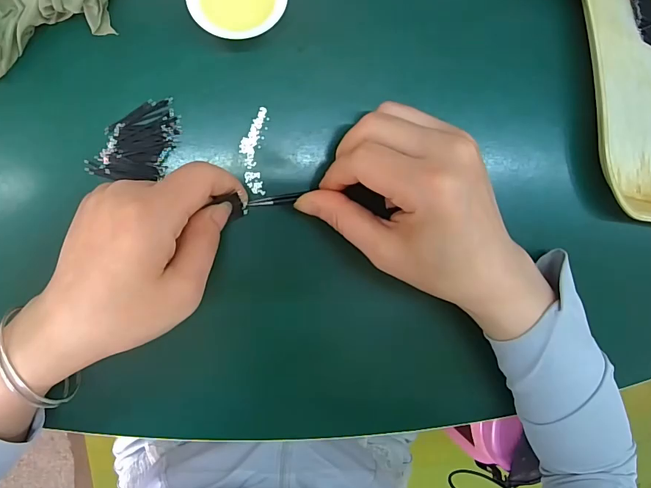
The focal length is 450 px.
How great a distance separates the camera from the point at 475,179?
0.662 ft

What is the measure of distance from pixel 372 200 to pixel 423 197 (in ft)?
0.154

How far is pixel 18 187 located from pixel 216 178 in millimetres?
132

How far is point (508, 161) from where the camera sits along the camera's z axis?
0.913ft

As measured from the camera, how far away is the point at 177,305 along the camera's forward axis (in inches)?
7.71

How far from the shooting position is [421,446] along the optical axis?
108.1 centimetres

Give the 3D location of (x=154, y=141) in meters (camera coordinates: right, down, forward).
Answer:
(-0.092, -0.058, 0.233)

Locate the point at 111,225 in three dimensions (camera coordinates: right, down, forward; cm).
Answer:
(-9.1, -0.8, 17.9)

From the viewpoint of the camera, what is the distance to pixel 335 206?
23.4cm

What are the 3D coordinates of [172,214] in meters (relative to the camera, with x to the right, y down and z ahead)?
(-0.066, -0.013, 0.188)

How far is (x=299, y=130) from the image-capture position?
25.5 cm

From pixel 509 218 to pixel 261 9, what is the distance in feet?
0.657

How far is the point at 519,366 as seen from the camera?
0.245 meters

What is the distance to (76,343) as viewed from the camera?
0.177 meters

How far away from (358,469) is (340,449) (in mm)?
27

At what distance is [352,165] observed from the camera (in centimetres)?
21.2
